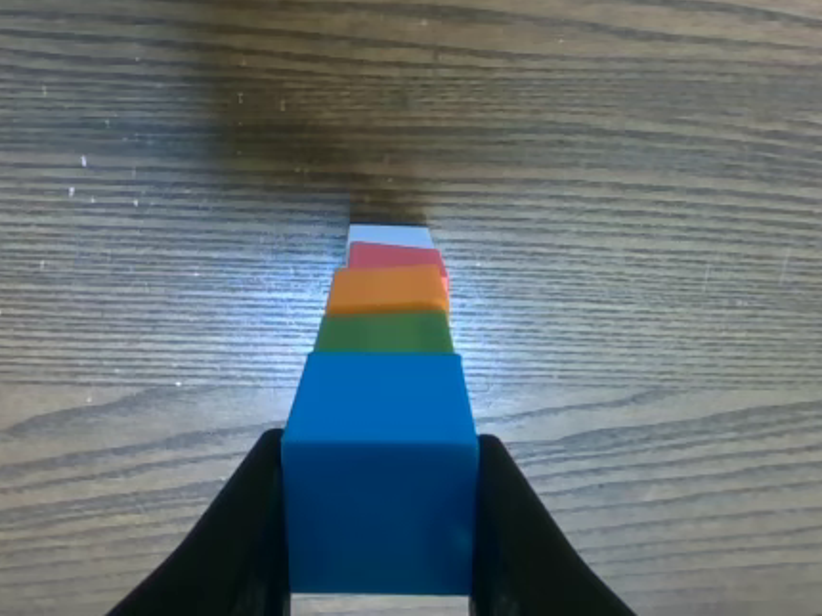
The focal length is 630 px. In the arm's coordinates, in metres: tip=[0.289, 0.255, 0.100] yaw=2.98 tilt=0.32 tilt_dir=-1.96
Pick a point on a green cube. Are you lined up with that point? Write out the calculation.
Green cube: at (383, 331)
Going straight down, the gripper lands at: (383, 463)
Error right in the image: about 0.000 m
Error up in the image: about 0.012 m
Image right, in the arm's axes = (cos(yaw), sin(yaw)) = (cos(2.98), sin(2.98)) = (-0.987, 0.161)
Image up, in the arm's axes = (-sin(yaw), cos(yaw)) = (-0.161, -0.987)
Move = error right * image right + error up * image up = 0.000 * (-0.987, 0.161) + 0.012 * (-0.161, -0.987) = (-0.002, -0.012) m
Target = tip + move = (0.289, 0.255) + (-0.002, -0.012) = (0.287, 0.243) m
Distance to move = sqrt((-0.002)^2 + (-0.012)^2) = 0.012 m
Lined up (within 0.02 m)? 0.012 < 0.02, so yes
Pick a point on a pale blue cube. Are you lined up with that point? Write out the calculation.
Pale blue cube: at (389, 232)
Going straight down, the gripper lands at: (383, 463)
Error right in the image: about 0.002 m
Error up in the image: about 0.014 m
Image right, in the arm's axes = (cos(yaw), sin(yaw)) = (cos(2.98), sin(2.98)) = (-0.987, 0.161)
Image up, in the arm's axes = (-sin(yaw), cos(yaw)) = (-0.161, -0.987)
Move = error right * image right + error up * image up = 0.002 * (-0.987, 0.161) + 0.014 * (-0.161, -0.987) = (-0.004, -0.013) m
Target = tip + move = (0.289, 0.255) + (-0.004, -0.013) = (0.285, 0.242) m
Distance to move = sqrt((-0.004)^2 + (-0.013)^2) = 0.014 m
Lined up (within 0.02 m)? 0.014 < 0.02, so yes
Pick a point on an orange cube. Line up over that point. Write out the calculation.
Orange cube: at (387, 287)
Going straight down, the gripper lands at: (383, 463)
Error right in the image: about 0.001 m
Error up in the image: about 0.013 m
Image right, in the arm's axes = (cos(yaw), sin(yaw)) = (cos(2.98), sin(2.98)) = (-0.987, 0.161)
Image up, in the arm's axes = (-sin(yaw), cos(yaw)) = (-0.161, -0.987)
Move = error right * image right + error up * image up = 0.001 * (-0.987, 0.161) + 0.013 * (-0.161, -0.987) = (-0.003, -0.013) m
Target = tip + move = (0.289, 0.255) + (-0.003, -0.013) = (0.286, 0.242) m
Distance to move = sqrt((-0.003)^2 + (-0.013)^2) = 0.013 m
Lined up already (within 0.02 m)? 0.013 < 0.02, so yes
